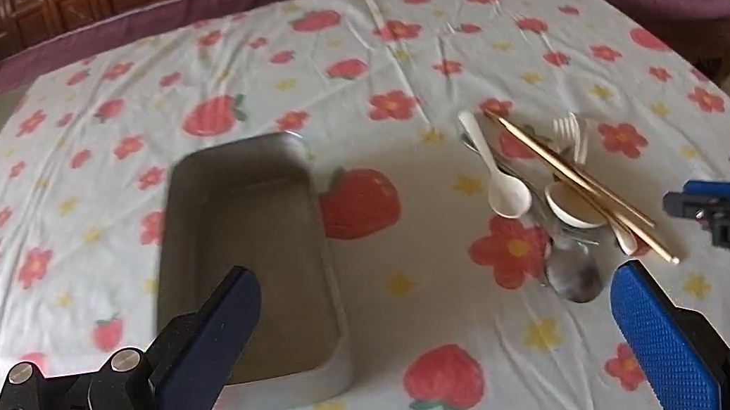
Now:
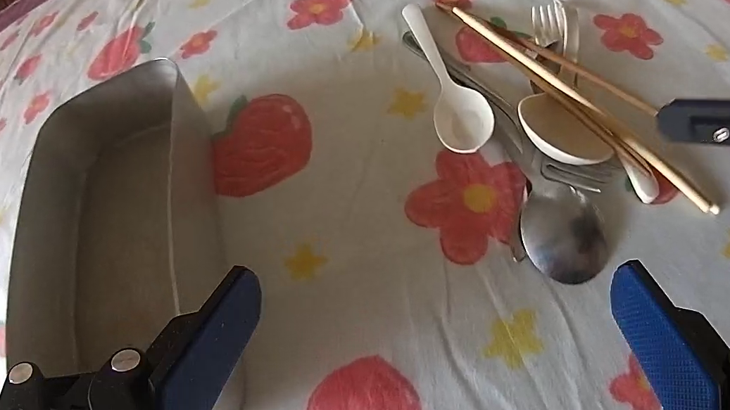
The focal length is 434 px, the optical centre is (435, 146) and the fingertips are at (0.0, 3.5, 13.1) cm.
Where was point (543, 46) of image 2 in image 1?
[561, 148]
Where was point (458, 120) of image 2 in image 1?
[504, 197]
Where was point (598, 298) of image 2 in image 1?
[598, 311]
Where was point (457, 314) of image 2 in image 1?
[506, 319]
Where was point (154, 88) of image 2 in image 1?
[277, 155]
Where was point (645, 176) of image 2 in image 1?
[628, 238]
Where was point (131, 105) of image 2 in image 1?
[252, 165]
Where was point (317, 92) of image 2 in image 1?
[399, 171]
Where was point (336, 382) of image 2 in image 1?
[425, 361]
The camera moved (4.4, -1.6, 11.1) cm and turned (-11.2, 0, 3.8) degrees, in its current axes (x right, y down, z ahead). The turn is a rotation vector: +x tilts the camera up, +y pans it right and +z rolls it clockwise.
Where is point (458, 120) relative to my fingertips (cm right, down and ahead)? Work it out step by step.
Same point in image 1: (504, 197)
Lens distortion: small
With the camera's turn undone = (504, 197) rotated by (11.2, 0, -3.8) degrees = (504, 107)
Disparity in x = 504 - 458 = 46 px
Pixels from centre = 504 - 435 = 69 px
Depth = (focal length * move right - pixels from centre * move ahead) / disparity = (434 * 4.4 - 69 * 11.1) / 46 = (1909.6 - 765.9) / 46 = 1143.7 / 46 = 24.9 cm
Right of the camera = (x - centre x) * depth / focal length = (458 - 435) * 24.9 / 434 = 1.3 cm
Down from the camera = (y - centre y) * depth / focal length = (120 - 146) * 24.9 / 434 = -1.5 cm
From the fingertips = (right, down, depth) - fingertips = (1.3, -1.5, 24.9) - (0.0, 3.5, 13.1) = (1.3, -5.0, 11.8) cm
Would the fingertips close on that exact spot? no
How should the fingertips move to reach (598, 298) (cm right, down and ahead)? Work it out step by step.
Same point in image 1: (598, 311)
Lens distortion: too large to triangulate
Depth by eye ≈ 18.2 cm
Right of the camera ≈ 7.5 cm
Down from the camera ≈ 7.1 cm
From the fingertips = (right, down, depth) - fingertips = (7.5, 7.1, 18.2) - (0.0, 3.5, 13.1) = (7.5, 3.6, 5.1) cm
Would the fingertips close on that exact spot? no
